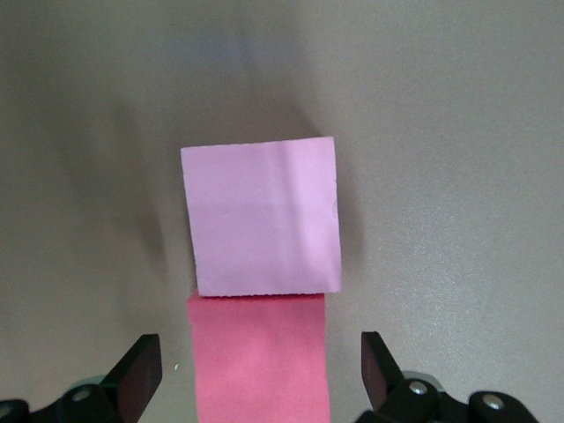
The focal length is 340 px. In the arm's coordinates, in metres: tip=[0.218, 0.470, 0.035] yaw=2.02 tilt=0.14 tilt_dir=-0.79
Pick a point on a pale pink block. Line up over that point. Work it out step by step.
Pale pink block: pixel (261, 200)
Where the gripper would land: (261, 337)
Gap right in the picture ≈ 0.004 m
Gap up in the picture ≈ 0.069 m
Picture right, in the arm's axes = (cos(yaw), sin(yaw)) = (cos(2.02), sin(2.02)) = (-0.434, 0.901)
Picture up, in the arm's axes = (-sin(yaw), cos(yaw)) = (-0.901, -0.434)
Move = gap right * picture right + gap up * picture up = 0.004 * (-0.434, 0.901) + 0.069 * (-0.901, -0.434) = (-0.064, -0.026) m
Target = tip + move = (0.218, 0.470) + (-0.064, -0.026) = (0.154, 0.444) m
Length of the move = sqrt((-0.064)^2 + (-0.026)^2) = 0.069 m
Lined up before moving (within 0.02 m)? 0.069 >= 0.02, so no
